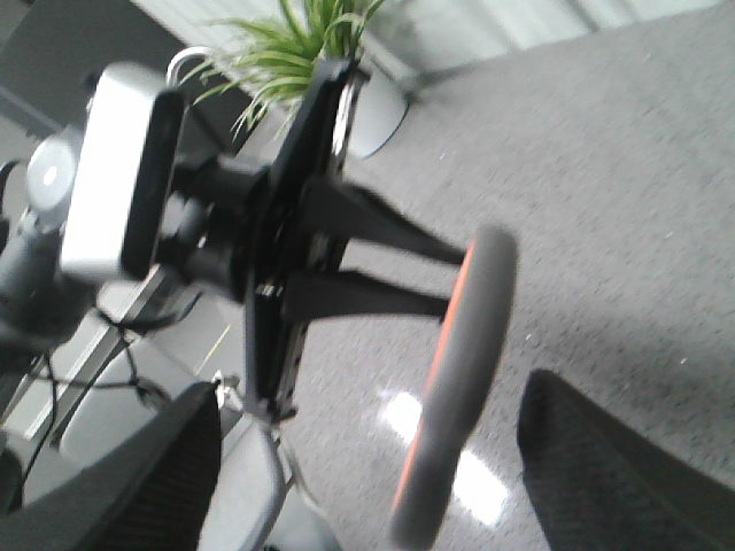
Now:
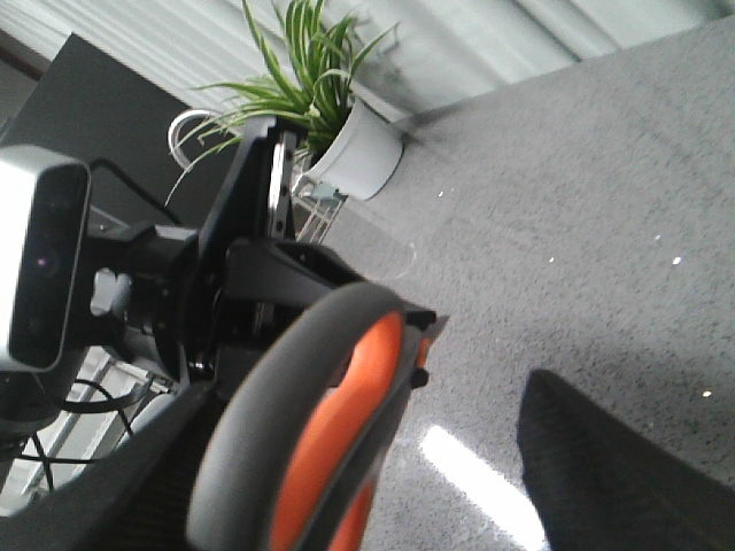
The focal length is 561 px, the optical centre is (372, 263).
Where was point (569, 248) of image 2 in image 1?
[565, 216]
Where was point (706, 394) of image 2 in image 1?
[682, 360]
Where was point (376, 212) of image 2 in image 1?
[373, 171]
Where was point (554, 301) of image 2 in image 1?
[545, 266]
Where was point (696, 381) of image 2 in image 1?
[673, 348]
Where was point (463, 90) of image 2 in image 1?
[474, 51]
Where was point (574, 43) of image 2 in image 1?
[592, 11]
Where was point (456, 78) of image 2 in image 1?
[469, 38]
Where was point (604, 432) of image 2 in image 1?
on the gripper
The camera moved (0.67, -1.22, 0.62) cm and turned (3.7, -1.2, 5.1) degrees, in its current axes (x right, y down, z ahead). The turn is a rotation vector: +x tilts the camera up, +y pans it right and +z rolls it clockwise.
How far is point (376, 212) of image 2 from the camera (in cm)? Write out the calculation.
In image 1: (373, 171)
Lens distortion: small
Corrected for the turn = (373, 171) rotated by (-3.7, 1.2, -5.1) degrees = (378, 208)
Disparity in y = 208 − 212 = -4 px, too small to triangulate
Estimated depth ≈ 103.2 cm
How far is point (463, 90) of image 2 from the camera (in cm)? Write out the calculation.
In image 1: (474, 51)
Lens distortion: small
Corrected for the turn = (474, 51) rotated by (-3.7, 1.2, -5.1) degrees = (466, 82)
Disparity in y = 82 − 90 = -8 px, too small to triangulate
Estimated depth ≈ 92.6 cm
